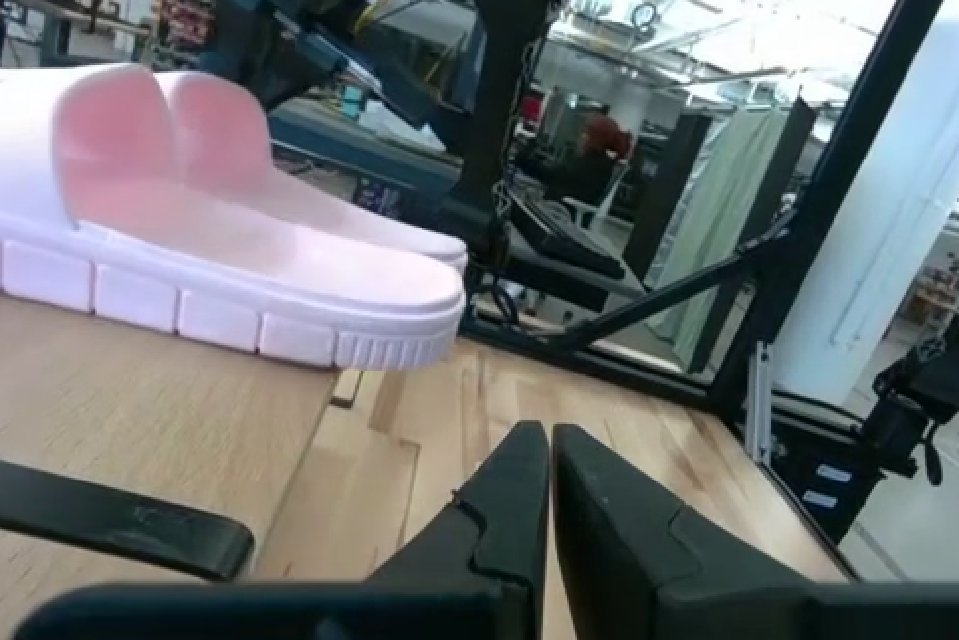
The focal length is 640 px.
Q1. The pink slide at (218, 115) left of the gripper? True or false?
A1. true

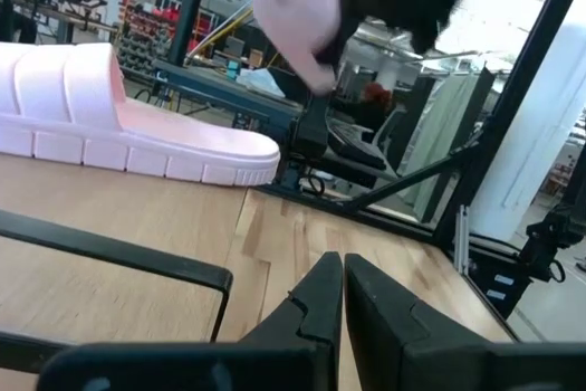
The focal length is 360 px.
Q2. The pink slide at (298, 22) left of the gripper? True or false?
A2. true

